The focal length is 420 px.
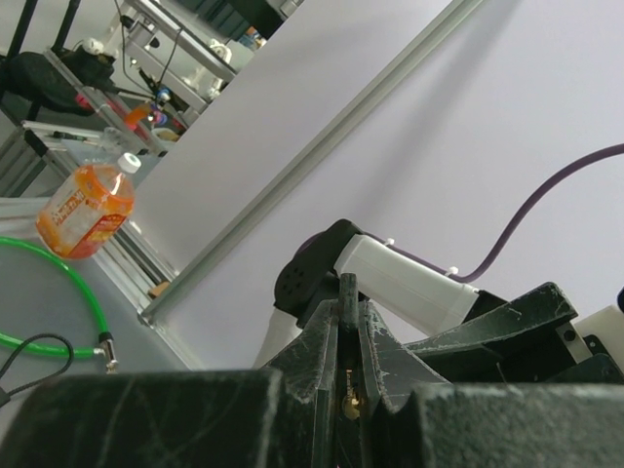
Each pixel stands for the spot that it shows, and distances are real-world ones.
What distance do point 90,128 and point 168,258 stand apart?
0.68 metres

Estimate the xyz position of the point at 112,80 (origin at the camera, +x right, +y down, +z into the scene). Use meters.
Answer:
(-0.657, -0.510, 1.479)

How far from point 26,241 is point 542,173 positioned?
81.7 cm

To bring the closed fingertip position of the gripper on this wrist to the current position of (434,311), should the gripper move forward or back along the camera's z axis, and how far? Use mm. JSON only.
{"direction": "forward", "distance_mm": 207}

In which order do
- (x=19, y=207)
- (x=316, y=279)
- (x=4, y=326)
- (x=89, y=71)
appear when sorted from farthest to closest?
(x=89, y=71) → (x=19, y=207) → (x=4, y=326) → (x=316, y=279)

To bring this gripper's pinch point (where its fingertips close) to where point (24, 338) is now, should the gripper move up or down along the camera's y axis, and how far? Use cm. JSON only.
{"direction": "down", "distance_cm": 10.9}

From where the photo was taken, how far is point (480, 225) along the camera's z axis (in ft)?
2.14

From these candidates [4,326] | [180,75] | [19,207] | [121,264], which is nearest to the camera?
[4,326]

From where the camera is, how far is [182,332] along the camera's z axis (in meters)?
0.81

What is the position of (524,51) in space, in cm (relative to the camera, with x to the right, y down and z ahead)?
(32.4, -28.0, 61.6)

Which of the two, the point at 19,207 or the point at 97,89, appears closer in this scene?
the point at 19,207

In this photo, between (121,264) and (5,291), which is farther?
(121,264)

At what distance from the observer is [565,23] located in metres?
0.60

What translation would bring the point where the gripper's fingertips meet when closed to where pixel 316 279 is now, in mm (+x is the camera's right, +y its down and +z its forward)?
(-8, 22, 320)

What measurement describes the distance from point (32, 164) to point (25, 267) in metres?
0.48

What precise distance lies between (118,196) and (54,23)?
204.3cm

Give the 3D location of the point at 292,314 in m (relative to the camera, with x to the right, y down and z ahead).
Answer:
(-0.020, 0.090, 0.478)

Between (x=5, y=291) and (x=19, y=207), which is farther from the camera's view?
(x=19, y=207)

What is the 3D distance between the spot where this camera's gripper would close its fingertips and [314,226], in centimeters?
58.2

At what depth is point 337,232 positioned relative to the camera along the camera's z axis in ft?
1.55

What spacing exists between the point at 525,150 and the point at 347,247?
36.2 cm

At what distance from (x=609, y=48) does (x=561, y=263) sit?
1.081 ft

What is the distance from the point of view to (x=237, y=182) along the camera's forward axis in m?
0.89

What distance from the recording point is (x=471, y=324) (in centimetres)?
20.8

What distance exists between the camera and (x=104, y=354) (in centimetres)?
64.7

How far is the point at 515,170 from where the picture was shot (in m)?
0.63

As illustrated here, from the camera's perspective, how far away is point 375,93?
2.140 feet
